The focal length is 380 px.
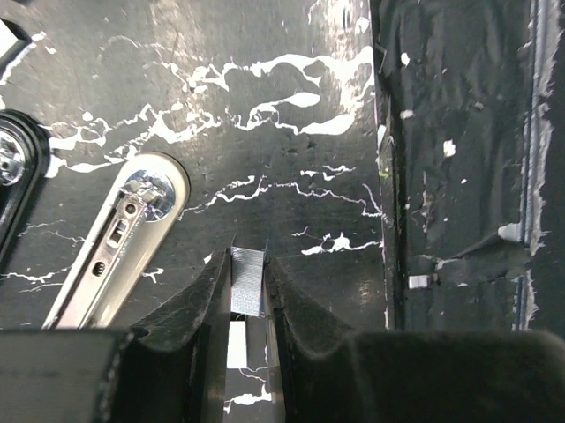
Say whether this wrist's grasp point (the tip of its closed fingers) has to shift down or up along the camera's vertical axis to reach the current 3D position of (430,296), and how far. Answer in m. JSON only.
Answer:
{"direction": "down", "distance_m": 0.030}

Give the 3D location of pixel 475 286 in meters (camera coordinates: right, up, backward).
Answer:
(0.110, -0.043, -0.226)

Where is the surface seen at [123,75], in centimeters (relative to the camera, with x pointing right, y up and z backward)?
(-7.9, 6.8, -18.3)

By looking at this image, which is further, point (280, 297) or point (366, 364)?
point (280, 297)

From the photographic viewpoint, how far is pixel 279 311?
0.088 meters

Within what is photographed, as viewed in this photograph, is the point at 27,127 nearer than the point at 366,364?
No

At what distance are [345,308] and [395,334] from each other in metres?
0.196

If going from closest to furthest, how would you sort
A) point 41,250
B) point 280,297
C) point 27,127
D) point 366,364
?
point 366,364 < point 280,297 < point 27,127 < point 41,250

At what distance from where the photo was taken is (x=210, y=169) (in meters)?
0.198

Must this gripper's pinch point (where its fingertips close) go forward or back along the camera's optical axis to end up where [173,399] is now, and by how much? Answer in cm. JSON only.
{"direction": "back", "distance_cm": 9.6}

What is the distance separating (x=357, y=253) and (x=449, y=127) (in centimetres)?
8.0

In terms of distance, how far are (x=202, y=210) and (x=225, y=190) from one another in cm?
1.7

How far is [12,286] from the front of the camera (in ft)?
0.692

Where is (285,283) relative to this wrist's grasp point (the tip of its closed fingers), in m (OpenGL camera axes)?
(0.015, -0.001, 0.040)

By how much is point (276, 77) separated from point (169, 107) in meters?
0.056

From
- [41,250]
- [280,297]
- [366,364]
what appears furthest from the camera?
[41,250]

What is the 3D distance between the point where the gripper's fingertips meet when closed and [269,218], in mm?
60

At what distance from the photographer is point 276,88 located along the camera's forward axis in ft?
0.618

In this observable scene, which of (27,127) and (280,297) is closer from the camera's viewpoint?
(280,297)

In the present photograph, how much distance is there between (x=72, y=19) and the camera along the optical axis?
17.5 centimetres

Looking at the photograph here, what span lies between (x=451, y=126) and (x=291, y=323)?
0.161 metres

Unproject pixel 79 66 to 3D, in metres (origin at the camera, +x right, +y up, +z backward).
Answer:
(-0.100, 0.072, -0.181)

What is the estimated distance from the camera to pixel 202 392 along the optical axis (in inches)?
2.49

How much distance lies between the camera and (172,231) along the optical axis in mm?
206

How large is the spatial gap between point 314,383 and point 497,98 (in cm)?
19.7

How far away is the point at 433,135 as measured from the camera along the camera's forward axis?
7.92 inches

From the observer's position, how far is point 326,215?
207 millimetres
